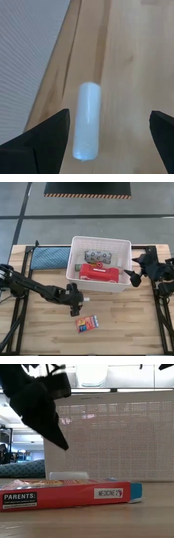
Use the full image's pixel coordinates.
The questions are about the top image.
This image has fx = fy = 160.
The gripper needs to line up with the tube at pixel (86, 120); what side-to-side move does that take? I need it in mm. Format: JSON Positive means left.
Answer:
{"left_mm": 21}
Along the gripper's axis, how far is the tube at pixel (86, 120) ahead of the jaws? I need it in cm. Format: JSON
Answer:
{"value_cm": 6.4}
